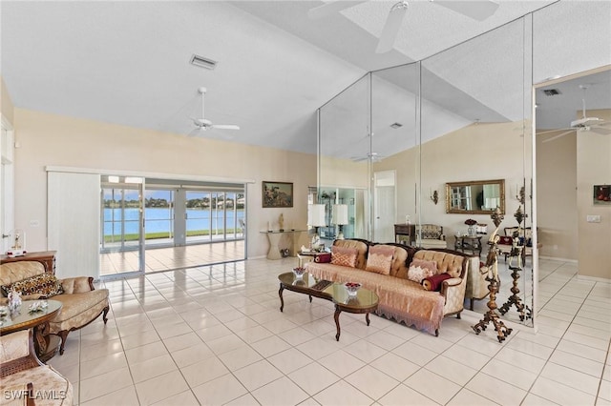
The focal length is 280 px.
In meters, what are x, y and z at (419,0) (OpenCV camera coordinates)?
(1.27, -2.26, 3.09)

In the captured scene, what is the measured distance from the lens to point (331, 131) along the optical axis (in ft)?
21.9

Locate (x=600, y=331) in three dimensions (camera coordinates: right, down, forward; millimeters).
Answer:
(3607, 1567, 3383)

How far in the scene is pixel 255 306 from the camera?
4.26 metres

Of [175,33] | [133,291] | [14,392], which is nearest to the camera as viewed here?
[14,392]

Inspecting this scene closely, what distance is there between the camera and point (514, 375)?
252 centimetres

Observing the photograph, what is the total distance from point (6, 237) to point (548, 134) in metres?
8.37

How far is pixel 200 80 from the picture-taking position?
15.9 ft

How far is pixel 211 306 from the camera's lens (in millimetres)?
4262

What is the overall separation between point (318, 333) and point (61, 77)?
539 centimetres

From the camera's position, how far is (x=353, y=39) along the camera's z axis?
13.4 feet

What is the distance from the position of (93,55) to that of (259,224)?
5.07m

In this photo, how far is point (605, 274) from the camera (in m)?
5.07

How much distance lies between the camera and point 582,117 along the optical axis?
4320 mm

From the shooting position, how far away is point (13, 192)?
15.7ft

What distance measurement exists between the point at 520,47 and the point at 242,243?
385 inches

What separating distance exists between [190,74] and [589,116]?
254 inches

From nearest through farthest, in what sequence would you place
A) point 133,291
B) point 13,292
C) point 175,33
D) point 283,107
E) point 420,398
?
point 420,398, point 13,292, point 175,33, point 133,291, point 283,107

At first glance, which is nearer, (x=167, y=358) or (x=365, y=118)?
(x=167, y=358)

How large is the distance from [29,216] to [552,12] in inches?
332

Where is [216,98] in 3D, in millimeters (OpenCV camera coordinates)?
(-1734, -2030, 5383)

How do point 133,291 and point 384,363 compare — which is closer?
point 384,363

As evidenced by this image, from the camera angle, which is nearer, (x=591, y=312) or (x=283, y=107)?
(x=591, y=312)
